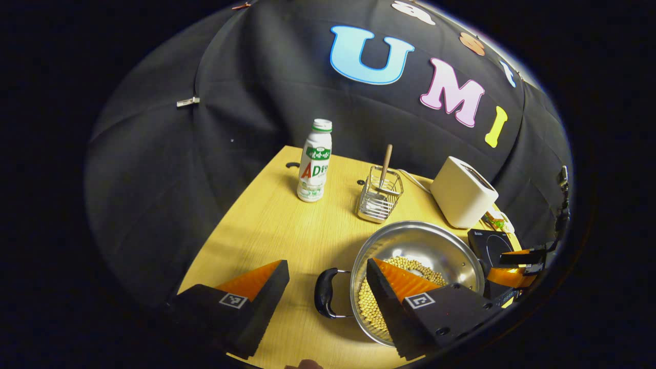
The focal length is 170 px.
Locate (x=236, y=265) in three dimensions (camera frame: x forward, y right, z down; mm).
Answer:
(203, -143, 139)

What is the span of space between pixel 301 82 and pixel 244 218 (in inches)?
21.50

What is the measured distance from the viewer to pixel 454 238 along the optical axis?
246 millimetres

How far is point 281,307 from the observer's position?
0.17 metres

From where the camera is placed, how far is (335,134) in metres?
0.63

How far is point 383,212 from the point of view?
33.6 centimetres

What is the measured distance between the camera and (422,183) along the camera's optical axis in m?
0.57

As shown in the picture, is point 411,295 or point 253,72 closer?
point 411,295

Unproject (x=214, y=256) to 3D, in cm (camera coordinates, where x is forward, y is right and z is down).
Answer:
(20.0, -18.6, 12.8)

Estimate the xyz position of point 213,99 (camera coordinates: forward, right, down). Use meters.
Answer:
(0.452, -0.463, -0.412)

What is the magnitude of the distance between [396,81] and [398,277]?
2.301 feet

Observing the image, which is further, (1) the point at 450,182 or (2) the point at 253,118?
(2) the point at 253,118

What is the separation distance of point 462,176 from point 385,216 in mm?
295

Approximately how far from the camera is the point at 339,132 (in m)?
0.62

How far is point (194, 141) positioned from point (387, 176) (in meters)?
0.73

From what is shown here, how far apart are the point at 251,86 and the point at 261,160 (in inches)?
14.54

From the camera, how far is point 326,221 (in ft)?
1.09

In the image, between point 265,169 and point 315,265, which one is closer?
point 315,265

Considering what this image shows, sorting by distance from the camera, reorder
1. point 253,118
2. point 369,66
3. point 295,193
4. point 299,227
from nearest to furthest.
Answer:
point 299,227 → point 295,193 → point 369,66 → point 253,118

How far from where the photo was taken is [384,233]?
0.24 meters

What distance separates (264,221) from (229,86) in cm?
61.5

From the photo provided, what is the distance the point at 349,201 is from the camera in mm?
404

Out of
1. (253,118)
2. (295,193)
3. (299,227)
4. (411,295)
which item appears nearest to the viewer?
(411,295)
